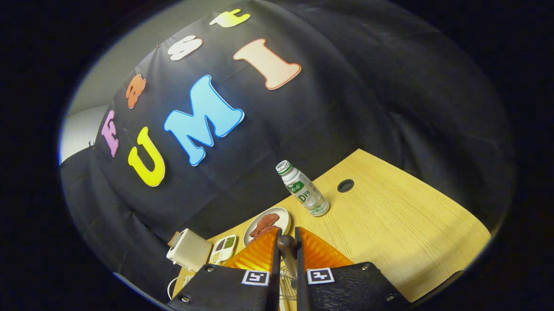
* **nearer item, the spoon at (x=286, y=254) vs the point at (x=356, y=220):** spoon at (x=286, y=254)
* **camera depth of the point at (x=295, y=125) (millimeters):** 599
* **the bench at (x=398, y=223) depth value (millimeters):** 204
